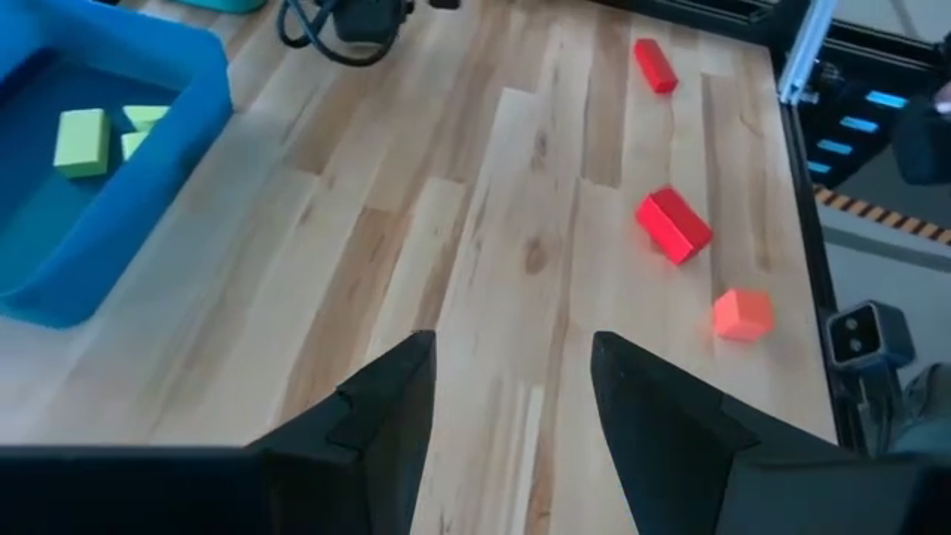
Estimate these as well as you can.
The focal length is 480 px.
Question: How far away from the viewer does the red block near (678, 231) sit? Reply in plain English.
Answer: The red block near (678, 231) sits 16.0 in from the camera.

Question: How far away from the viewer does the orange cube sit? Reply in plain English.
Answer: The orange cube sits 14.7 in from the camera.

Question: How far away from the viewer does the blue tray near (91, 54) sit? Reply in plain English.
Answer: The blue tray near (91, 54) sits 17.0 in from the camera.

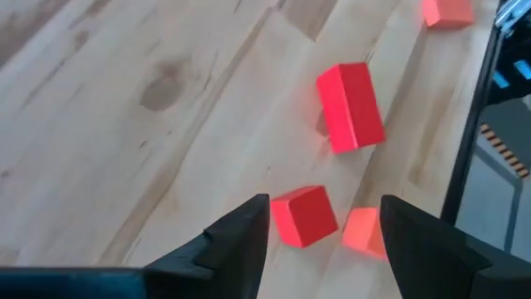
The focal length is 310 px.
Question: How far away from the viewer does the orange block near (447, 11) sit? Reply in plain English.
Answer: The orange block near (447, 11) sits 12.1 in from the camera.

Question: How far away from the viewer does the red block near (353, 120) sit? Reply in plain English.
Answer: The red block near (353, 120) sits 8.4 in from the camera.

